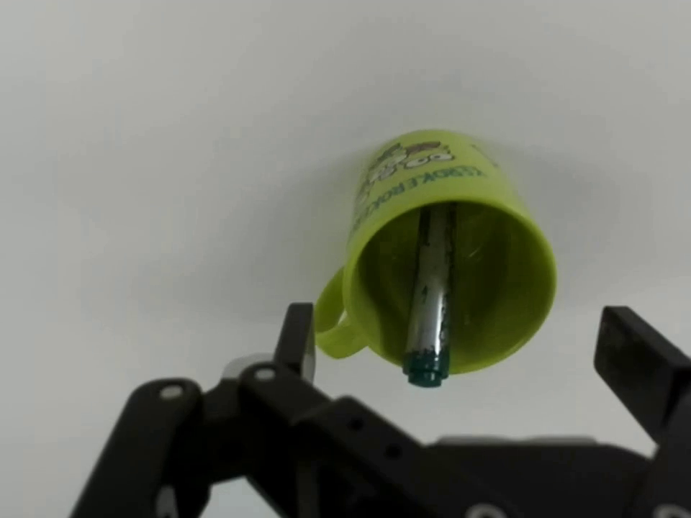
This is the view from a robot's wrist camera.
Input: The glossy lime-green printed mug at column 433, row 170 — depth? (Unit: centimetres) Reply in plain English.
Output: The glossy lime-green printed mug at column 433, row 170 has a depth from the camera of 21.3 cm.
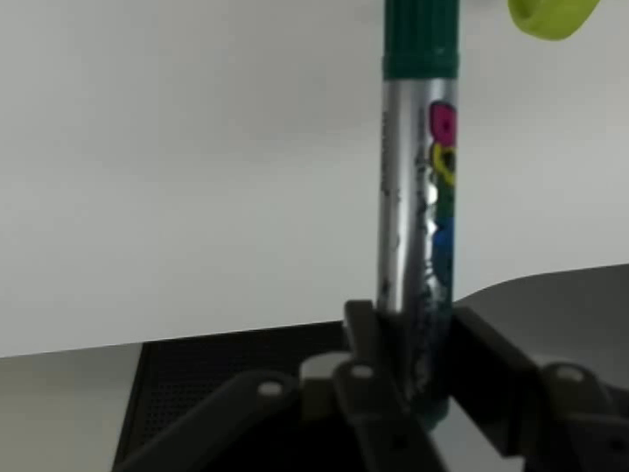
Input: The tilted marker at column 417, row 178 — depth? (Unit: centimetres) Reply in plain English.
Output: The tilted marker at column 417, row 178 has a depth from the camera of 15.0 cm.
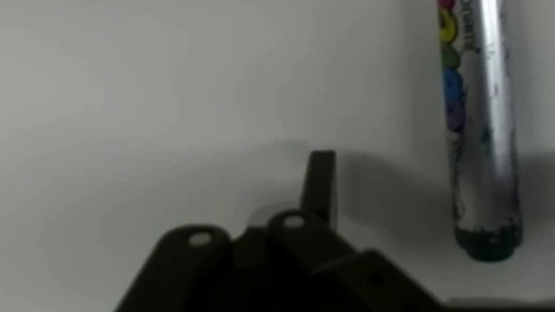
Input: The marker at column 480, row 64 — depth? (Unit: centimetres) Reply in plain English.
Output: The marker at column 480, row 64 has a depth from the camera of 13.7 cm.
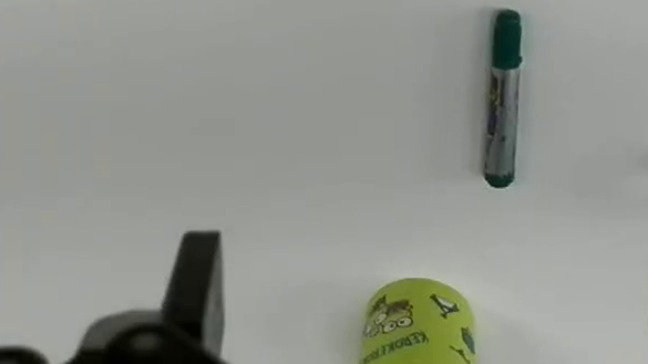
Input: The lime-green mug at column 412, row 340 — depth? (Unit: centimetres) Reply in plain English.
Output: The lime-green mug at column 412, row 340 has a depth from the camera of 55.9 cm.
